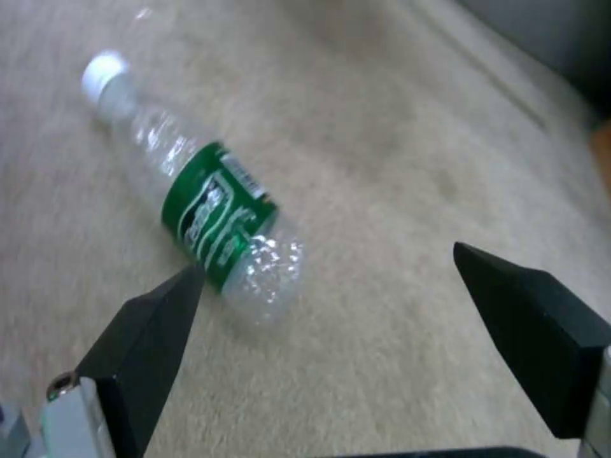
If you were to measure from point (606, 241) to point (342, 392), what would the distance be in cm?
68.6

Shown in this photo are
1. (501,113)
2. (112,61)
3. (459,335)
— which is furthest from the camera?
(501,113)

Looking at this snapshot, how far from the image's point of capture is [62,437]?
6.3 centimetres

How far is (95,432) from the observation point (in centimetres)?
6.5

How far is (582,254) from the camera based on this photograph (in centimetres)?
54.6

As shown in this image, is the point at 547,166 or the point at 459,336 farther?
the point at 547,166

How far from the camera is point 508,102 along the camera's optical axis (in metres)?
0.63

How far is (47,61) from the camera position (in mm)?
225

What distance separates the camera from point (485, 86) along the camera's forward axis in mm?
608

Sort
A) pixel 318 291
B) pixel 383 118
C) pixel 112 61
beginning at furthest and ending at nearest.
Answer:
pixel 383 118
pixel 318 291
pixel 112 61

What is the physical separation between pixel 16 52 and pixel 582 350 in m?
0.32

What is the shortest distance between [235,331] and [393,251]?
0.18m

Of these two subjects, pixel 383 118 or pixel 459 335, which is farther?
pixel 383 118

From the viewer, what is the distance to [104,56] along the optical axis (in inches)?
8.34

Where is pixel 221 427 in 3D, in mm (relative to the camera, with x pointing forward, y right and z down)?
(197, -53, 95)

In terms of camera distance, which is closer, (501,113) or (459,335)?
(459,335)

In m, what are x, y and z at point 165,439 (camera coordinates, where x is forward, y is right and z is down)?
(0.182, -0.081, 0.093)

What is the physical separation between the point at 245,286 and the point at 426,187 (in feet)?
0.92

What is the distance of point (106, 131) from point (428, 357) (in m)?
0.31

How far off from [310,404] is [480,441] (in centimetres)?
17.9

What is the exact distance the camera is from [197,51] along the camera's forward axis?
296mm

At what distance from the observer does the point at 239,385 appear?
0.691 feet

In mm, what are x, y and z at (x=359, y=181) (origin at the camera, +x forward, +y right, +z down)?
(339, 59, -37)
